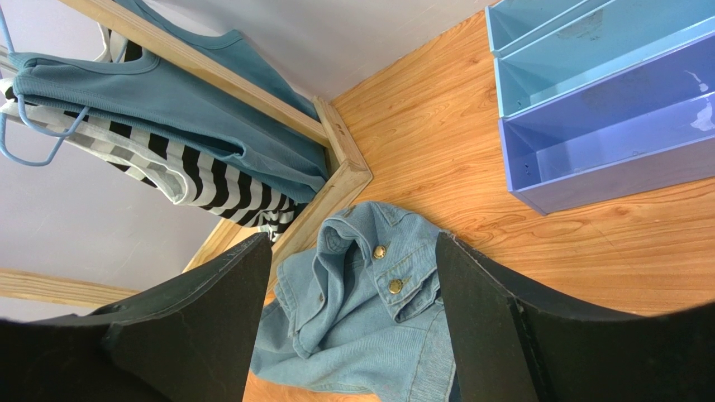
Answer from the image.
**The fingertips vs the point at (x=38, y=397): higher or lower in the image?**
higher

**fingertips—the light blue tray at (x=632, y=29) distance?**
0.34 m

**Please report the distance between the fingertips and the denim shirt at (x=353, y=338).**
0.34 m

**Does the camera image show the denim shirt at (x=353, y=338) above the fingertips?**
no

